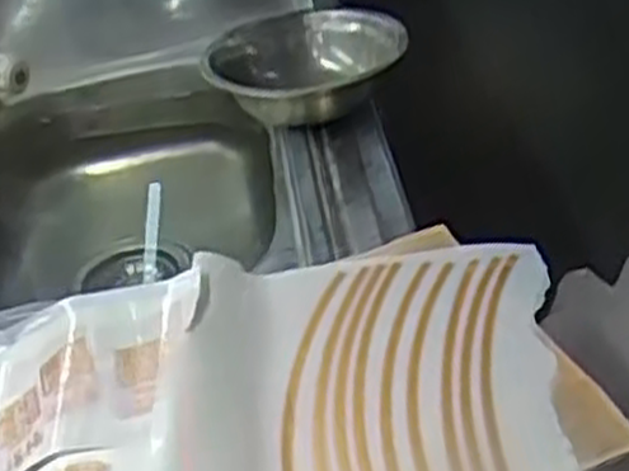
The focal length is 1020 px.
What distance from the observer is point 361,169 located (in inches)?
28.22

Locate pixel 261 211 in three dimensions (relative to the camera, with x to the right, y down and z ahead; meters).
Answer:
(-0.047, -0.021, 0.892)

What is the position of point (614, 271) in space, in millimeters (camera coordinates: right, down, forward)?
(329, 39, 1129)

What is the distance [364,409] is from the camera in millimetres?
520

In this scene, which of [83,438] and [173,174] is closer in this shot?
[83,438]

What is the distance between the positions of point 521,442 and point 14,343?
32.2 cm

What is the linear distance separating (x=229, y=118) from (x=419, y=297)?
1.794ft

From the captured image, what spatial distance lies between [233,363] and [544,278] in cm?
18.6

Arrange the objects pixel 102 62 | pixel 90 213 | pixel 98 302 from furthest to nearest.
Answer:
pixel 102 62 → pixel 90 213 → pixel 98 302

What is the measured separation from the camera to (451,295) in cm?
57.4

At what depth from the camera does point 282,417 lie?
0.52m

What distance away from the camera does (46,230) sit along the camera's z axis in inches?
37.18

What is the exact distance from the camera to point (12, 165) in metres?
1.00

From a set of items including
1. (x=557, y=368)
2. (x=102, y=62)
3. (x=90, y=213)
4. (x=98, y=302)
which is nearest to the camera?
(x=557, y=368)

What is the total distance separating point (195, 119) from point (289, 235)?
0.42 metres

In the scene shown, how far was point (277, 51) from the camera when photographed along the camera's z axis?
856 millimetres

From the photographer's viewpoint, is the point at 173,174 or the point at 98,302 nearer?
the point at 98,302

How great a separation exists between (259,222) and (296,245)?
0.723 ft

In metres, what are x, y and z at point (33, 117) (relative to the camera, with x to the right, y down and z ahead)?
(-0.281, -0.118, 1.016)

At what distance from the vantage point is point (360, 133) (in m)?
0.77

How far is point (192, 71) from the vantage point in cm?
102.4

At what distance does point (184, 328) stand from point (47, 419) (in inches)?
3.49
